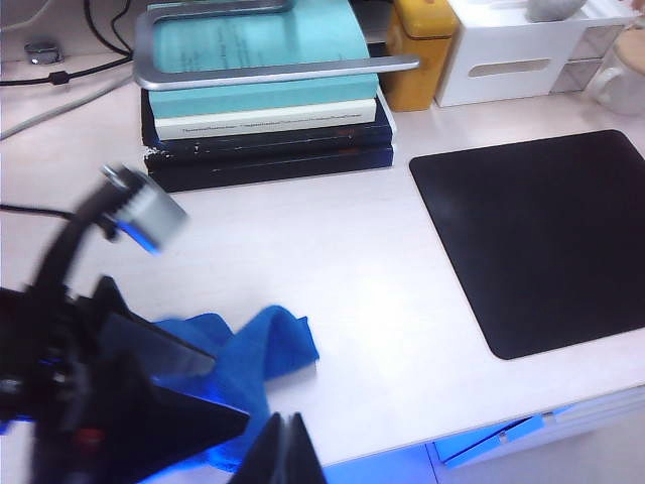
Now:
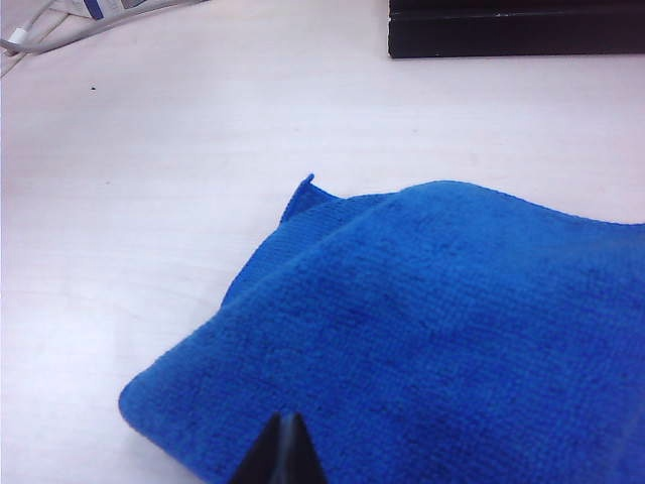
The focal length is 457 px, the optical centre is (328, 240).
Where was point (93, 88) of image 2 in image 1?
out of view
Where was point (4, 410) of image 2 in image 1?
out of view
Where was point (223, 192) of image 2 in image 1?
hidden
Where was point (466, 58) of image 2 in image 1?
[202, 190]
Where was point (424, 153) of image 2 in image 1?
[184, 268]
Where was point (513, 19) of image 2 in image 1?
[223, 171]
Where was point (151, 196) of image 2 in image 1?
hidden
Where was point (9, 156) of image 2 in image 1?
out of view
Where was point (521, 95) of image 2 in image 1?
[234, 217]
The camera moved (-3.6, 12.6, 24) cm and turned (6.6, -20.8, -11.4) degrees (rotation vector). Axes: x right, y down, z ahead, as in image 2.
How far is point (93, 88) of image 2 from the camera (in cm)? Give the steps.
Same point in image 1: out of view, so can't triangulate
Depth ≈ 35.8 cm
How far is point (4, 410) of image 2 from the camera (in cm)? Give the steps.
Same point in image 1: out of view, so can't triangulate
Depth ≈ 19.0 cm
